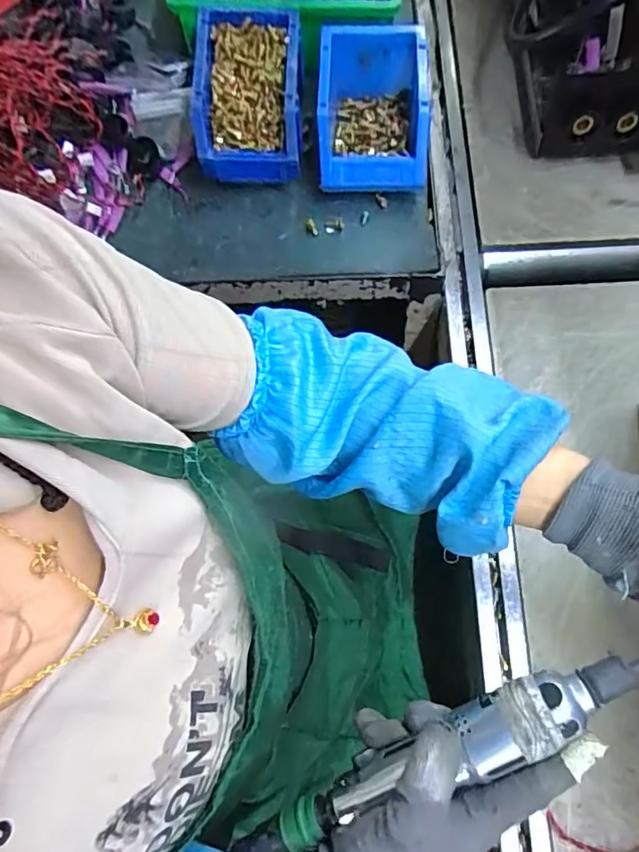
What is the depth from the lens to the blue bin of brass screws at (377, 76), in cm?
54.3
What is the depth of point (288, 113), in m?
0.516
